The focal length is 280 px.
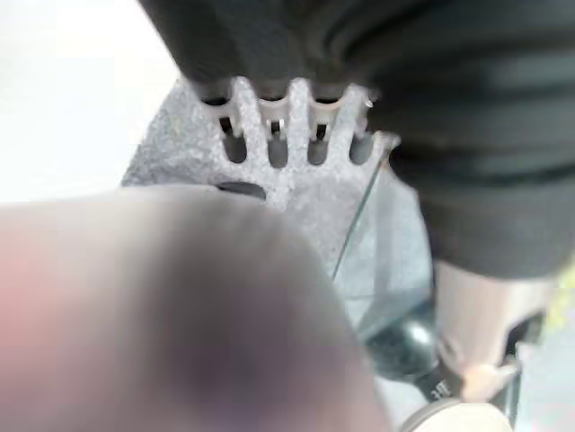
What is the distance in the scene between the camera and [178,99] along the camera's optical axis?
59.2 cm

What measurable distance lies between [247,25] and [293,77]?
0.075 ft

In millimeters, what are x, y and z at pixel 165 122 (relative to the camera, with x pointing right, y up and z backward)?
(-274, 227, -593)

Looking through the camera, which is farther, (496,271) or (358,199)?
(358,199)

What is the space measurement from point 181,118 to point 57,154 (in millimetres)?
256

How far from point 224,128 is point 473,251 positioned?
0.13 meters

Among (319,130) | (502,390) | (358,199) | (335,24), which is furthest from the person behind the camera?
(358,199)

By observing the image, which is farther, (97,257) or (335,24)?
(97,257)

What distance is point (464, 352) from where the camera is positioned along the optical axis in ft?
0.46

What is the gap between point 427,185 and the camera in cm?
6.3

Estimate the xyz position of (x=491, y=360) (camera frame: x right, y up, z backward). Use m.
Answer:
(0.095, -0.063, -0.135)

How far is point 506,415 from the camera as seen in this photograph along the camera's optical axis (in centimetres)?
40.4

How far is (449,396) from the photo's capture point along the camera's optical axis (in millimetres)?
353

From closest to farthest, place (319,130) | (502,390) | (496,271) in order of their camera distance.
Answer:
(496,271)
(319,130)
(502,390)

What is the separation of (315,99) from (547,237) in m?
0.08

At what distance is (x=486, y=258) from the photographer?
8.5 cm

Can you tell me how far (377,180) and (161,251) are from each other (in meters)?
0.64

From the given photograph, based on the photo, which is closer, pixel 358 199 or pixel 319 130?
pixel 319 130

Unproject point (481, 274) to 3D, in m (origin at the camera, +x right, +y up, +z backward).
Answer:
(0.061, -0.015, -0.092)

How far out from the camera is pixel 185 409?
12.1 cm

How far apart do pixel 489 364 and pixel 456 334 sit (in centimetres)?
2.8

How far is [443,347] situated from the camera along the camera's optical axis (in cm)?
14.8

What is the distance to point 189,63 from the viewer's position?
82mm
